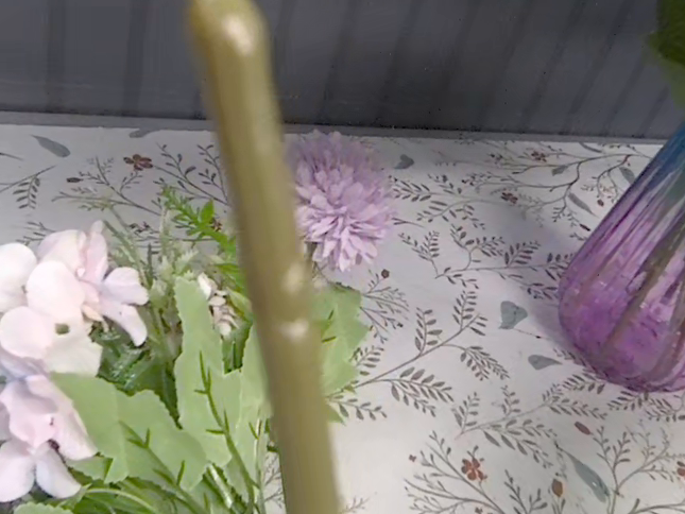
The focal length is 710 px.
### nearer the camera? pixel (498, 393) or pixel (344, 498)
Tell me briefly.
Pixel (344, 498).

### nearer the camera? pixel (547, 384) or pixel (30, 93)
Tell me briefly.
Pixel (547, 384).

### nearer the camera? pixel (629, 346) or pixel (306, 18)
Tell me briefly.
Pixel (629, 346).

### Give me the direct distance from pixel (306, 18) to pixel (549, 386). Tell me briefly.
~32.5cm

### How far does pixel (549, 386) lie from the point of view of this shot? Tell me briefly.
Depth: 44.6cm.

